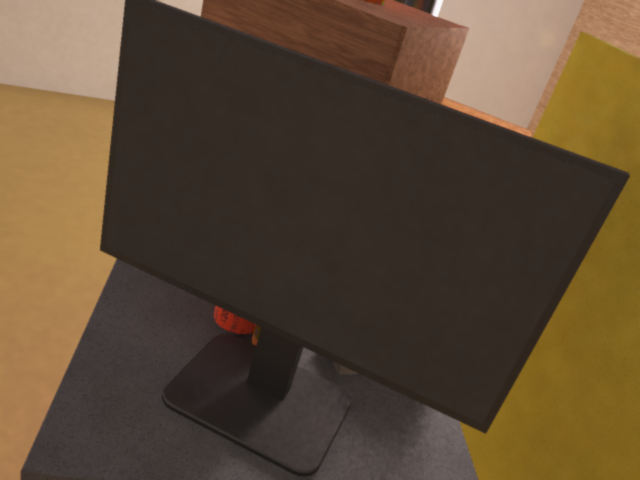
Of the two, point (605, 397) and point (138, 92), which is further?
point (605, 397)

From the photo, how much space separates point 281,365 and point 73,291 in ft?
5.202

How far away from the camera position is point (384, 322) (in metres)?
0.688

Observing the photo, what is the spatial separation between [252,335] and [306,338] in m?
0.203

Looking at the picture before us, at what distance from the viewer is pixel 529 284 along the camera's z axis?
610 millimetres

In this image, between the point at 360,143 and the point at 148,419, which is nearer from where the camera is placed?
the point at 360,143

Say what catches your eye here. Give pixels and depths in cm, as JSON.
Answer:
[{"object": "monitor", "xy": [334, 230], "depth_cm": 66.6}]

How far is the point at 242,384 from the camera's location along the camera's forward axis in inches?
31.93

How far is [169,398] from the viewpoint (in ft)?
2.484

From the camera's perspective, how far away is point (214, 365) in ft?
2.717

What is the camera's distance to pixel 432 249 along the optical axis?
2.077ft

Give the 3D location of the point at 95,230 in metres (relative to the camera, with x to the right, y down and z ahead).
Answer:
(-0.925, -0.039, 2.500)

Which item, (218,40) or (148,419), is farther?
(148,419)

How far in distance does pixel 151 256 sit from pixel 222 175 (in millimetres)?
165

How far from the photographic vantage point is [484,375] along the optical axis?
2.190ft

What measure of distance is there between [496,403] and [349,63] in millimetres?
494

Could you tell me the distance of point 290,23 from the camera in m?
0.897

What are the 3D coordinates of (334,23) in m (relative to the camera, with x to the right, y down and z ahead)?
(0.020, -0.305, 0.855)
